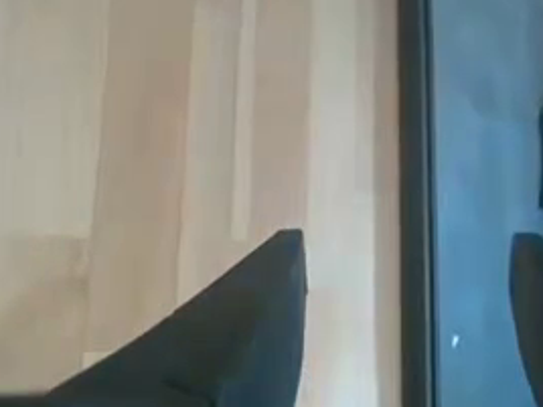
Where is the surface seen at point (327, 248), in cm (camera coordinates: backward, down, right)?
(-41.6, 2.8, 3.6)

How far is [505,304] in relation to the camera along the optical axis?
2.518 m

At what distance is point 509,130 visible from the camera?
8.659 ft

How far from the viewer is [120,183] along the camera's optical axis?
317 mm

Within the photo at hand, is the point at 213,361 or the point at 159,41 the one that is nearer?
the point at 213,361

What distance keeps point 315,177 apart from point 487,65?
2354 millimetres

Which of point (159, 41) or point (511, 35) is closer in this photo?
point (159, 41)

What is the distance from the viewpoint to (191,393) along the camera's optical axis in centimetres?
6.0

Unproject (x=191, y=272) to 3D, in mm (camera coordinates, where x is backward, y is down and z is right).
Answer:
(-342, 34, -39)

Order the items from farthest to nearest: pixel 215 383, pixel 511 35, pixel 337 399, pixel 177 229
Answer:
pixel 511 35 > pixel 337 399 > pixel 177 229 > pixel 215 383

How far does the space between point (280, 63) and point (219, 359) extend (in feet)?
1.144

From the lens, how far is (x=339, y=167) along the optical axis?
431mm

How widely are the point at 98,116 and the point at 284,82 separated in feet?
0.422

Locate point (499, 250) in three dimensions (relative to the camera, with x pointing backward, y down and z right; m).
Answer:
(-2.497, 0.183, 0.891)

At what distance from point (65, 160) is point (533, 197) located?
277.5 cm

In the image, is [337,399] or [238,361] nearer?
[238,361]

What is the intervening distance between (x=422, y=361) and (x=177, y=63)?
0.265 metres

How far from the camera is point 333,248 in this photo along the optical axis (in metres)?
0.419

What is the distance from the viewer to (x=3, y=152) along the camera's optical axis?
0.280 meters

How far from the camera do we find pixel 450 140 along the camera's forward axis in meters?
2.287

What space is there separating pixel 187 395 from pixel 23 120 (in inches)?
9.89

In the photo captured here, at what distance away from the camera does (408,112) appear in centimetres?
48.4

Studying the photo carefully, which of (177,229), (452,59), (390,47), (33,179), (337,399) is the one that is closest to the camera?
(33,179)
